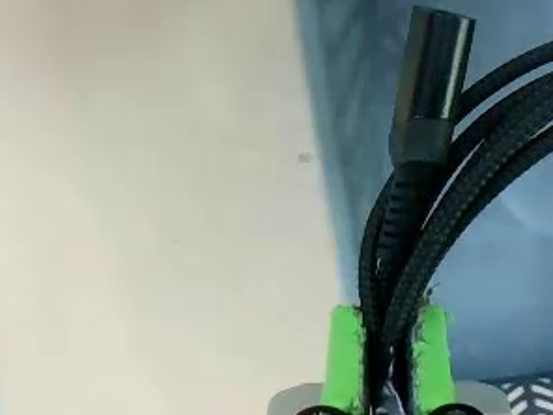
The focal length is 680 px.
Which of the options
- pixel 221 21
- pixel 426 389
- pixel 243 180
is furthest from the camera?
pixel 243 180

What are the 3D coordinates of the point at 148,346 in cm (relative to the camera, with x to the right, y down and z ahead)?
(-8.1, 8.6, 41.2)

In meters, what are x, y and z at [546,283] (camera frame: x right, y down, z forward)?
(0.148, 0.043, 0.351)

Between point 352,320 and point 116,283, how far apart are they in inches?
10.90

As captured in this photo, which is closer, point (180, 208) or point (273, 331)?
point (180, 208)

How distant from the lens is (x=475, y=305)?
1.194ft

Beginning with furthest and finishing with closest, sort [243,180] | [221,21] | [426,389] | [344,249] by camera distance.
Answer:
1. [243,180]
2. [221,21]
3. [344,249]
4. [426,389]

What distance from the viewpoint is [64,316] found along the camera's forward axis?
1.353 feet

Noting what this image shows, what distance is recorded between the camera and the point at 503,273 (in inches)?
13.85

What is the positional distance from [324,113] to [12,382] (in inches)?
14.11

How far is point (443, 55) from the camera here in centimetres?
12.3

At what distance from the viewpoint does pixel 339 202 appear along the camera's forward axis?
0.210 metres

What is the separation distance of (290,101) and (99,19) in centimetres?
10.6

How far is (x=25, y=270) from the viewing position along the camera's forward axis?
40.2 cm

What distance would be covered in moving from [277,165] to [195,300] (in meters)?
0.100

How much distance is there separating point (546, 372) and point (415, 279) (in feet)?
0.948

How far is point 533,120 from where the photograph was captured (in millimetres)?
124

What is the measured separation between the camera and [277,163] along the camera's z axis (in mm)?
345

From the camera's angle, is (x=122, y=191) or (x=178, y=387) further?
(x=178, y=387)

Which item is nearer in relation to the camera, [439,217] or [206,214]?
[439,217]

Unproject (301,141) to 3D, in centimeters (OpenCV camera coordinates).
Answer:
(1.2, -3.3, 33.8)

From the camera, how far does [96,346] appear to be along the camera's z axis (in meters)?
0.419

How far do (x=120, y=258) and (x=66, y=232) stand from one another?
0.117 ft
